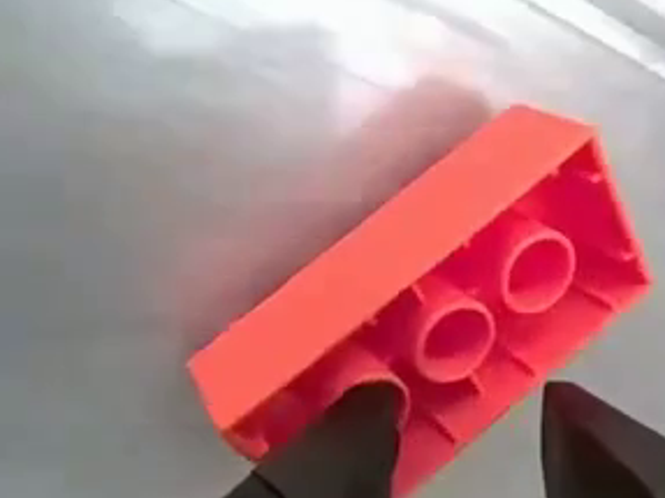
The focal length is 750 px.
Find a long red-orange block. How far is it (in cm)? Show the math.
Pixel: (483, 274)
Edge pixels: (259, 457), (610, 179)
Span in the image = sqrt((610 - 259)^2 + (457 - 179)^2) = 448 px
Physical span ≈ 6.3 cm
Distance = focal length * physical span / span in the image = 750 * 6.3 / 448 = 10.5 cm
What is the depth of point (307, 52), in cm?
10.5
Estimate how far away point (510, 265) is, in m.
0.107
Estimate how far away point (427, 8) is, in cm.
11.1
